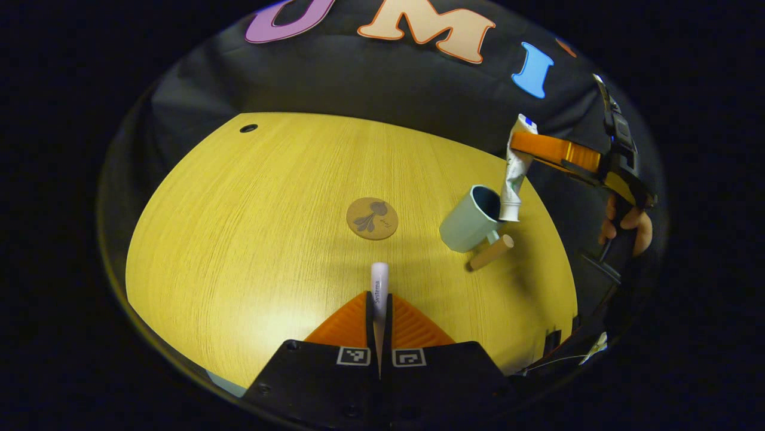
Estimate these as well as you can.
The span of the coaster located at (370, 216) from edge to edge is 3.3 in.
